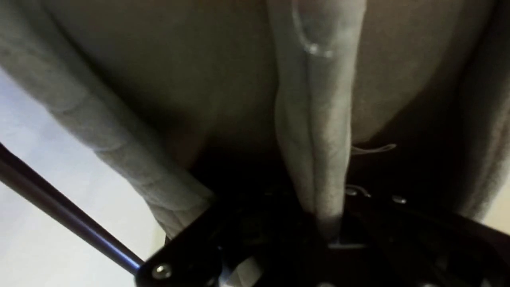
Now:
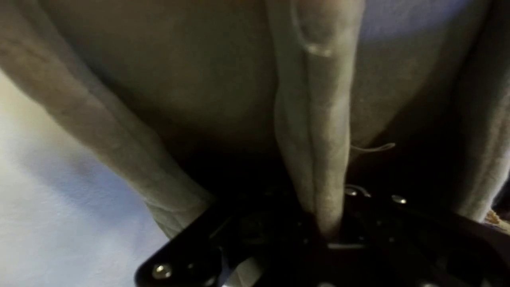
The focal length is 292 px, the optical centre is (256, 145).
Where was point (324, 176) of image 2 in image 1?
moved
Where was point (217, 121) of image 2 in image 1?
moved
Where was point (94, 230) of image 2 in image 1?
out of view
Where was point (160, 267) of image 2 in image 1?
on the gripper
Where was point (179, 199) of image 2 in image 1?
moved
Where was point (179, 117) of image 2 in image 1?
moved
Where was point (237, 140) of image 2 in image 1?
moved
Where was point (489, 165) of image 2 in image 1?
moved
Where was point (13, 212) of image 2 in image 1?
out of view
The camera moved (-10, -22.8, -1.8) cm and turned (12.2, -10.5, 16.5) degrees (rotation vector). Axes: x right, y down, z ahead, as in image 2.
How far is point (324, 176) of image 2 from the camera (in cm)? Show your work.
In image 1: it moved, so can't triangulate
Estimated depth: about 9.8 cm
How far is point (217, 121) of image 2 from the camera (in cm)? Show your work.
In image 1: it moved, so can't triangulate
Estimated depth: about 11.5 cm
